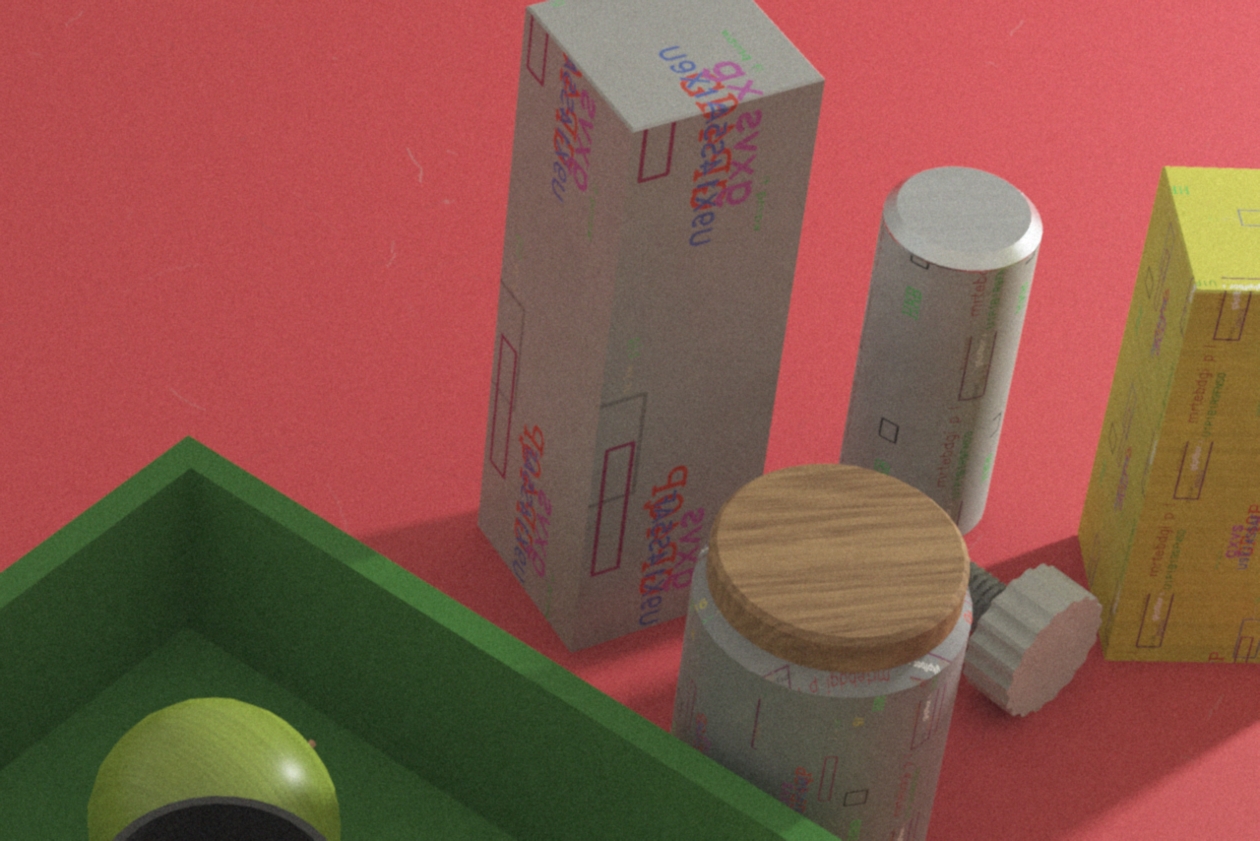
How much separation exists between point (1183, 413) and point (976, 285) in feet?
0.263

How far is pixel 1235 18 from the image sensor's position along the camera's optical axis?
164.7 cm

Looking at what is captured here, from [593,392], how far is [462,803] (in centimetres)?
13.9

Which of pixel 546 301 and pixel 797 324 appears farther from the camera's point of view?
pixel 797 324

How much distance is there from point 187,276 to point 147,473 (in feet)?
0.658

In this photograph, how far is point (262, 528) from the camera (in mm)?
1274

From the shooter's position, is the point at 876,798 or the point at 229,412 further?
the point at 229,412

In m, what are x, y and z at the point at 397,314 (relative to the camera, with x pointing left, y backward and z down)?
(0.085, -1.461, -0.039)

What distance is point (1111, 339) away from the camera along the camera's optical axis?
1.488 metres

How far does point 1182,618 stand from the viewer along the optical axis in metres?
1.350

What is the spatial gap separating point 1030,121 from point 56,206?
385 mm

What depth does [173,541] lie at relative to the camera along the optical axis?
4.250 ft

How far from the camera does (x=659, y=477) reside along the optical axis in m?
1.304

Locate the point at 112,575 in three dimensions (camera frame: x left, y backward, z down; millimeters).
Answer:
(164, -1274, 49)

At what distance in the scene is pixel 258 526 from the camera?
1275mm

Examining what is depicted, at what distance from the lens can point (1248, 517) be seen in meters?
1.320
